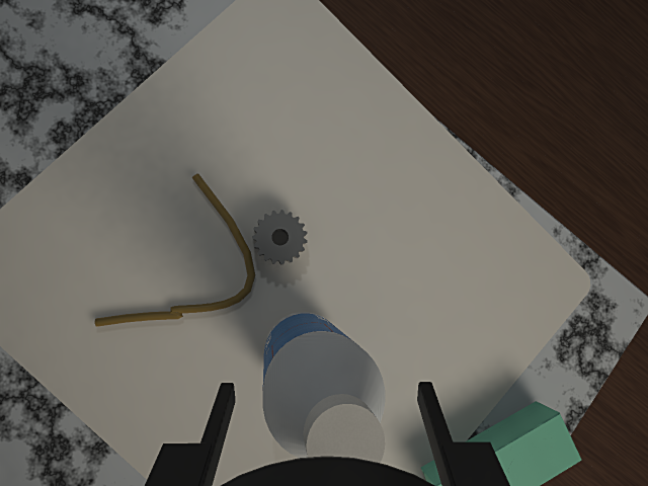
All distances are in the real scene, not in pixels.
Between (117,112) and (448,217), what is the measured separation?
0.287m

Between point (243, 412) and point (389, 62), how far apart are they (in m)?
1.300

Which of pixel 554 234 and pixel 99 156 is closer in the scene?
pixel 99 156

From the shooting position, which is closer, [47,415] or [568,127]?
[47,415]

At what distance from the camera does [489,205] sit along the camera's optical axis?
37.7cm

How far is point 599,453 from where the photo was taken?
1.393 meters

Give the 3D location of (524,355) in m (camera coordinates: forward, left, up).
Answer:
(0.373, -0.176, -0.099)

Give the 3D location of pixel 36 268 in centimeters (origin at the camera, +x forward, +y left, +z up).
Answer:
(32.5, 21.9, -2.0)

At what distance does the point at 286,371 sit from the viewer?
205 millimetres

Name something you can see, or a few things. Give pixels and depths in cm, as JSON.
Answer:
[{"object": "gear", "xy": [279, 225], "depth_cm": 33.3}, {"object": "block", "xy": [525, 447], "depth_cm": 33.4}, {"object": "bottle", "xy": [315, 379], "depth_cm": 19.0}]

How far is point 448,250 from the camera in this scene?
37.0cm

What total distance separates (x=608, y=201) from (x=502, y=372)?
138.3 cm

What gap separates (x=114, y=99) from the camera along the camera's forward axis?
341 mm

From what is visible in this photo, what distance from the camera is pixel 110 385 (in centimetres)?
32.6

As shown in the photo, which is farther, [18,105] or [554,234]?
[554,234]

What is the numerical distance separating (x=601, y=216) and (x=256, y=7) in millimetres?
1485

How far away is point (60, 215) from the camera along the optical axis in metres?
0.329

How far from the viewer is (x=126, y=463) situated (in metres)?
0.324
